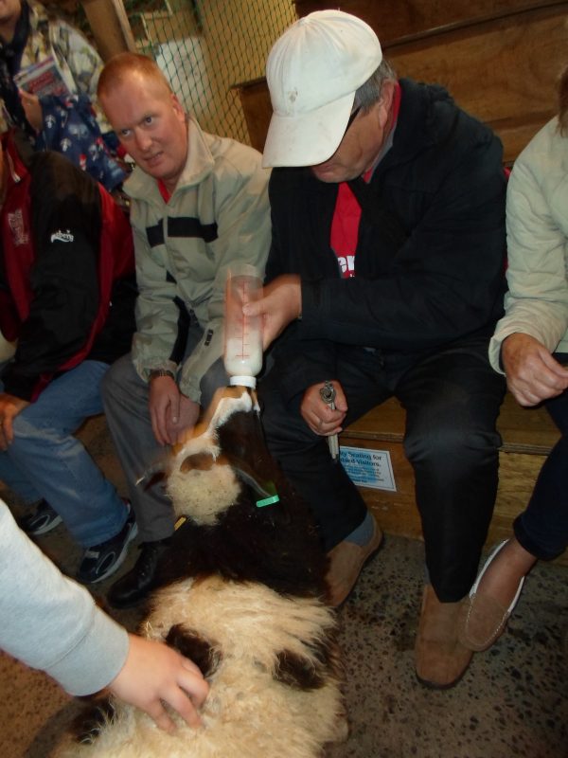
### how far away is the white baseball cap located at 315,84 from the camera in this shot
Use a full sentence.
The photo places the white baseball cap located at 315,84 at a depth of 109cm.

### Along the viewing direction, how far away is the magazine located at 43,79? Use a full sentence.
The photo places the magazine located at 43,79 at a depth of 190cm.

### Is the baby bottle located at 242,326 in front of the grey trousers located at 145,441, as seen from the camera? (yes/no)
Yes

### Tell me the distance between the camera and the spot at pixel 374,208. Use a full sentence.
The photo places the spot at pixel 374,208 at a depth of 122cm.

